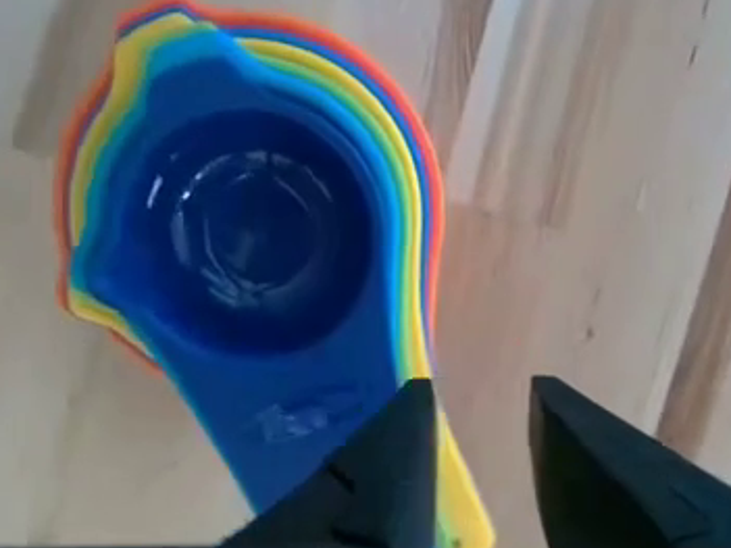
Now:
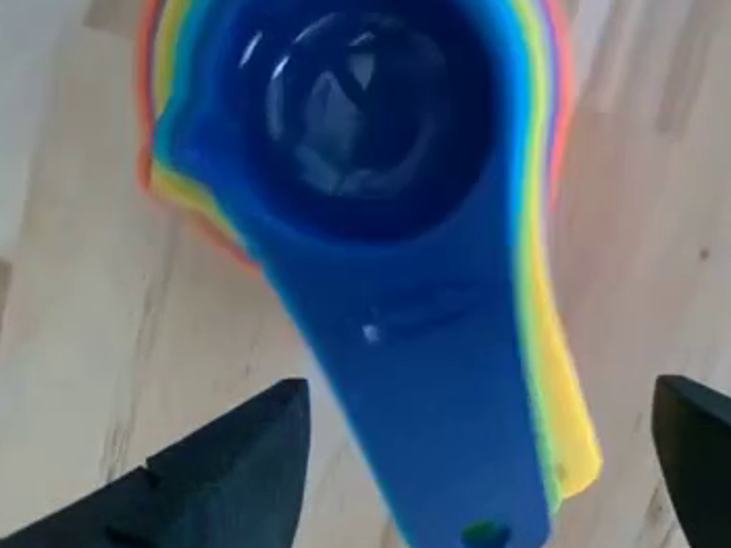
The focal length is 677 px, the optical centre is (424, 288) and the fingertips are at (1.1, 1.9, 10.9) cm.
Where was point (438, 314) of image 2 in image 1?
[328, 412]
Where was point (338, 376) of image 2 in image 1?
[240, 471]
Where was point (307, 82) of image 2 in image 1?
[206, 213]
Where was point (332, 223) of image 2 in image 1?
[233, 336]
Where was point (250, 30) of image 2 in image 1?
[155, 175]
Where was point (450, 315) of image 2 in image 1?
[340, 413]
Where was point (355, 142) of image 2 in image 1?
[251, 264]
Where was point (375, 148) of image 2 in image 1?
[270, 269]
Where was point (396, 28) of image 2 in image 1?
[285, 166]
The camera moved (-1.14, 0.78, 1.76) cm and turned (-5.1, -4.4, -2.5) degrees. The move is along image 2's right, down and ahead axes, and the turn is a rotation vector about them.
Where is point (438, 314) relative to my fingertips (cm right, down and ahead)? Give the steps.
In image 1: (328, 412)
Lens distortion: small
Without the rotation = (328, 412) rotated by (5.1, 4.4, 2.5) degrees = (378, 347)
Shift in x = 378 - 438 = -60 px
Pixels from centre = 378 - 424 = -46 px
Depth = (focal length · move right - pixels from centre · move ahead) / shift = (677 · (-1.14) - (-46) · 1.76) / (-60) = (-771.78 - (-80.96)) / (-60) = -690.82 / (-60) = 11.5 cm
Right of the camera = (x - centre x) · depth / focal length = (438 - 424) · 11.5 / 677 = 0.2 cm
Down from the camera = (y - centre y) · depth / focal length = (314 - 288) · 11.5 / 677 = 0.4 cm
Offset = (right, down, depth) - fingertips = (0.2, 0.4, 11.5) - (1.1, 1.9, 10.9) = (-0.9, -1.5, 0.6) cm
Is that point where the fingertips would close? maybe
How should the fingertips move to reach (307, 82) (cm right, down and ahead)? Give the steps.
In image 1: (206, 213)
Lens distortion: small
Without the rotation = (206, 213) rotated by (5.1, 4.4, 2.5) degrees = (264, 145)
Shift in y = 145 - 82 = 63 px
Pixels from centre = 145 - 288 = -143 px
Depth = (focal length · move down - pixels from centre · move ahead) / shift = (677 · 0.78 - (-143) · 1.76) / 63 = (528.06 - (-251.68)) / 63 = 779.74 / 63 = 12.4 cm
Right of the camera = (x - centre x) · depth / focal length = (307 - 424) · 12.4 / 677 = -2.1 cm
Down from the camera = (y - centre y) · depth / focal length = (82 - 288) · 12.4 / 677 = -3.8 cm
Offset = (right, down, depth) - fingertips = (-2.1, -3.8, 12.4) - (1.1, 1.9, 10.9) = (-3.2, -5.7, 1.5) cm
Is that point where the fingertips would close? no
